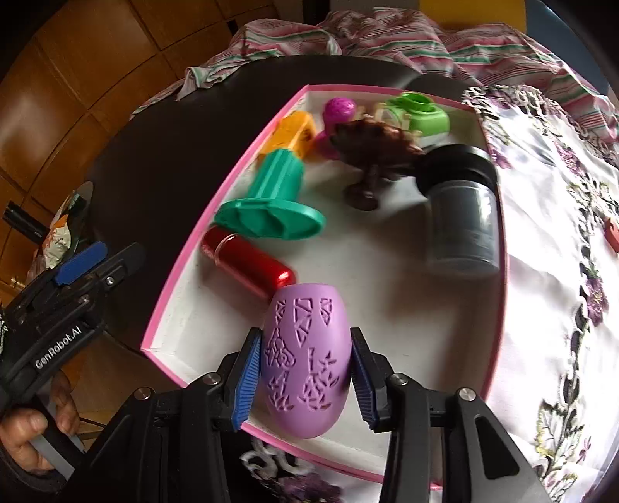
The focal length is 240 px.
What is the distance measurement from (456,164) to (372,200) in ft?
0.185

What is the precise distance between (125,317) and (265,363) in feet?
0.598

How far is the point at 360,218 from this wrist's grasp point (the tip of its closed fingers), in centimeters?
8.6

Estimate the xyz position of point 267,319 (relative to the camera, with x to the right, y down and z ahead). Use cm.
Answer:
(-1.8, 2.4, 11.2)

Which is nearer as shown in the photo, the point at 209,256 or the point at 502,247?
the point at 502,247

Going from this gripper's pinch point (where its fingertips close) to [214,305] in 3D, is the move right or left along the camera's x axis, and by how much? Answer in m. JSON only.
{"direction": "left", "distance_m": 0.064}

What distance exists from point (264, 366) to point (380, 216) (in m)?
0.120

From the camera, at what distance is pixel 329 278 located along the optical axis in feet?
0.477

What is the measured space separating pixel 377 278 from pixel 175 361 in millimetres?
146

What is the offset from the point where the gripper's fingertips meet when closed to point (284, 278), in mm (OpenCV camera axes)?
(-12, -32, 2)

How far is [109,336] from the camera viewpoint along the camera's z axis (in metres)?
0.182

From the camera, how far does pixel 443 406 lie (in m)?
0.063

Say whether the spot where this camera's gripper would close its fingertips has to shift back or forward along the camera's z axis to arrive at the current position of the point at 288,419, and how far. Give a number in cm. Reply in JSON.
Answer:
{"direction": "back", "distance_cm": 4.2}

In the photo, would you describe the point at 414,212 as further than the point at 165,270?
No

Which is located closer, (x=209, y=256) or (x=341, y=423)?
(x=341, y=423)

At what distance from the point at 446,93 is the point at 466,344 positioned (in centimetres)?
32.5

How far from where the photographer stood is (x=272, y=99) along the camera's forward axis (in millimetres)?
282

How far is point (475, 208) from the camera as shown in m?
0.096

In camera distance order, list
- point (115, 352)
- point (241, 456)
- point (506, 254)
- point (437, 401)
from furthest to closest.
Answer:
point (115, 352)
point (241, 456)
point (506, 254)
point (437, 401)

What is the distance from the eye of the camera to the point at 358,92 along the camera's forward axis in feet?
0.639

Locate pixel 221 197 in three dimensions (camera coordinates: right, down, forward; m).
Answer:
(-0.061, -0.053, 0.162)

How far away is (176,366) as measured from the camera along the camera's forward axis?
13.0 centimetres

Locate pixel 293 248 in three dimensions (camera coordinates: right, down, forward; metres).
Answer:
(-0.007, -0.015, 0.160)

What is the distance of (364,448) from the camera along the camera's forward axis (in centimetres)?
10.0

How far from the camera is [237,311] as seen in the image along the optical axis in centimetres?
15.0

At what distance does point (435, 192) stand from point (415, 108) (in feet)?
0.300

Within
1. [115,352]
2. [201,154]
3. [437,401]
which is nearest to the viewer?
[437,401]
